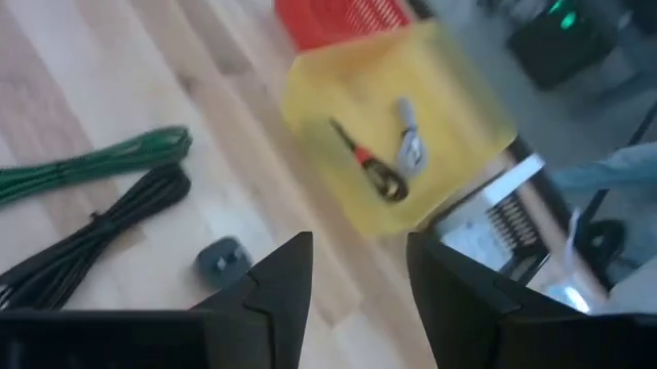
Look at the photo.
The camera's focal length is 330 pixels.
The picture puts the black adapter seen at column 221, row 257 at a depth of 23.8 cm.
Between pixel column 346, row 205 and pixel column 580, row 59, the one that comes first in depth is pixel column 346, row 205.
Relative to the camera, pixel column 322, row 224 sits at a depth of 32.9 cm.
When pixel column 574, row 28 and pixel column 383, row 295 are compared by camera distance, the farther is pixel column 574, row 28.
